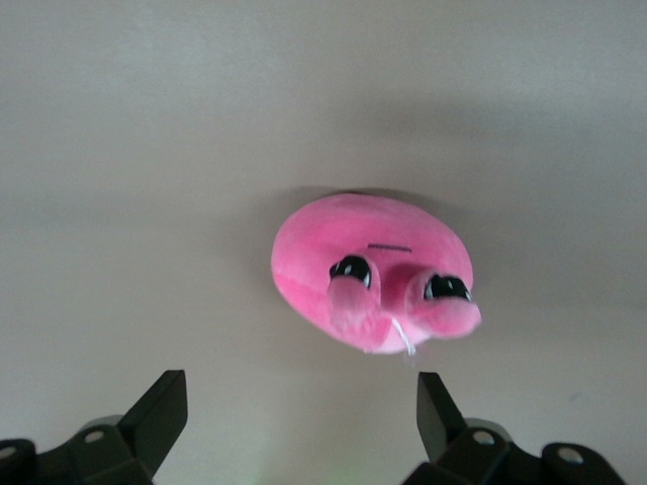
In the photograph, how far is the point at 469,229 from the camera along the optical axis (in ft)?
1.460

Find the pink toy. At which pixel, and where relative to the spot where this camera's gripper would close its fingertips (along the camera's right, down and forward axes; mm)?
(373,274), offset (44, -42, 119)

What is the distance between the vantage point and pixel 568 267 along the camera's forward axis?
46.2 centimetres

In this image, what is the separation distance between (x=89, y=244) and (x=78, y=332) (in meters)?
0.131

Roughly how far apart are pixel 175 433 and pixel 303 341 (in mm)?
368

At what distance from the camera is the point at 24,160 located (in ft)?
1.360

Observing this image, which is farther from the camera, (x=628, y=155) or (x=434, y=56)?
(x=628, y=155)

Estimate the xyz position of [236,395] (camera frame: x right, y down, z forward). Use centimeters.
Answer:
(-12.5, 20.5, 53.8)

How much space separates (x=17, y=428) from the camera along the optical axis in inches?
22.12

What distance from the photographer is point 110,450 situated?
101 millimetres

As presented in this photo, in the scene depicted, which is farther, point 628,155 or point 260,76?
point 628,155

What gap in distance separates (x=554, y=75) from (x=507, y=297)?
0.250 m

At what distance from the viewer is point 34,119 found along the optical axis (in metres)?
0.399

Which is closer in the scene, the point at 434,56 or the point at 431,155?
the point at 434,56

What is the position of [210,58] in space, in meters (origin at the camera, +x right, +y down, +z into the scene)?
(-0.112, -0.183, 0.377)

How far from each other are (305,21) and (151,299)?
1.174 feet

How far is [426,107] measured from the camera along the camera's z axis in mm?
394

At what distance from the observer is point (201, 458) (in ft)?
1.920
